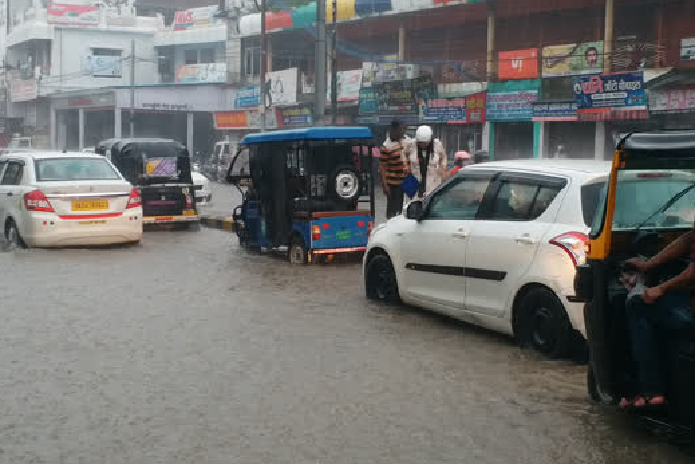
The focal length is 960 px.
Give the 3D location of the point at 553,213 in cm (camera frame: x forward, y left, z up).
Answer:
(751, -158, 14)

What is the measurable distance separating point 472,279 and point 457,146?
26841mm

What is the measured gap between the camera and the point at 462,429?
18.4 ft

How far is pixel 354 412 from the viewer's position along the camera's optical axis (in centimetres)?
587

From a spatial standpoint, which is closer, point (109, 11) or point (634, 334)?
point (634, 334)

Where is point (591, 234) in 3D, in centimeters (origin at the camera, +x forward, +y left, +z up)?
(587, -145, -1)

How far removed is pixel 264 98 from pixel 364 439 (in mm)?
31121

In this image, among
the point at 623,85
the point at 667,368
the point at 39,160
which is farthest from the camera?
the point at 623,85

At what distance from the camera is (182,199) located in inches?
685

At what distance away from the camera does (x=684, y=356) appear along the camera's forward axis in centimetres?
510

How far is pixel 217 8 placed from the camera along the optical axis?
179 feet

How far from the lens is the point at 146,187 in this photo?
56.1ft

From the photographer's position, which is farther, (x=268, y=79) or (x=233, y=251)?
(x=268, y=79)

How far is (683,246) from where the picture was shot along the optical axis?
18.2ft

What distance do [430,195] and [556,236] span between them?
1903mm

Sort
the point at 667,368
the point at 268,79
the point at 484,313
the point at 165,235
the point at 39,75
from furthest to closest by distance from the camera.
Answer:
the point at 39,75 → the point at 268,79 → the point at 165,235 → the point at 484,313 → the point at 667,368

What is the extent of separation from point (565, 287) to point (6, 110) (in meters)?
66.7

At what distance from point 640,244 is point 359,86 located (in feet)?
106

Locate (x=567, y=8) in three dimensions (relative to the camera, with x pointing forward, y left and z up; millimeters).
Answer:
(30834, -6904, 7032)

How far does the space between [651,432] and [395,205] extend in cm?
883

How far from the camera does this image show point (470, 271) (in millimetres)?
8226

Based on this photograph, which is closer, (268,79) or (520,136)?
(520,136)

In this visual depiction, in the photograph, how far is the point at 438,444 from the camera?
17.4 feet
